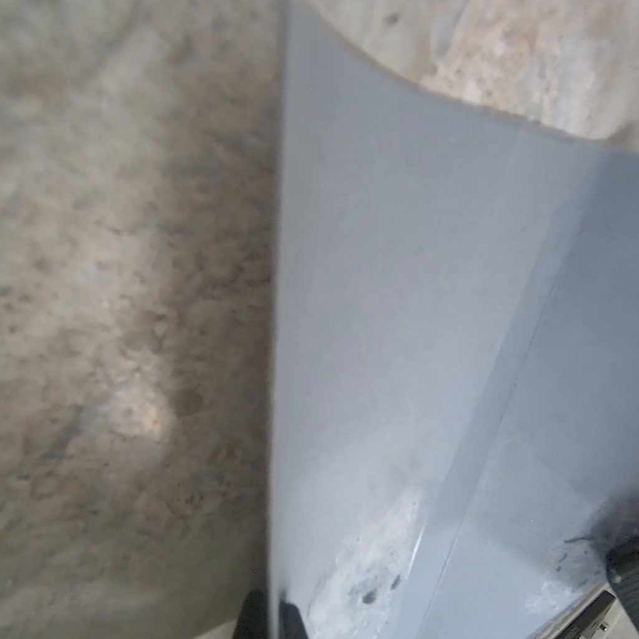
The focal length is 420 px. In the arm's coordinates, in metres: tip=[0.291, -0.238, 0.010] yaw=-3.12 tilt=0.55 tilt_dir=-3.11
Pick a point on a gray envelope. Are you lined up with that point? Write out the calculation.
Gray envelope: pixel (500, 383)
Spot straight below the gripper: (246, 600)
Gap right in the picture ≈ 0.075 m
Gap up in the picture ≈ 0.035 m
Picture right, in the arm's axes = (cos(yaw), sin(yaw)) = (cos(-3.12), sin(-3.12)) = (-1.000, -0.022)
Picture up, in the arm's axes = (-sin(yaw), cos(yaw)) = (0.022, -1.000)
Move = gap right · picture right + gap up · picture up = 0.075 · (-1.000, -0.022) + 0.035 · (0.022, -1.000) = (-0.074, -0.037) m
New position = tip + move = (0.291, -0.238) + (-0.074, -0.037) = (0.217, -0.275) m
Length of the move = √((-0.074)² + (-0.037)²) = 0.083 m
Lined up (within 0.02 m)? 0.083 ≥ 0.02, so no
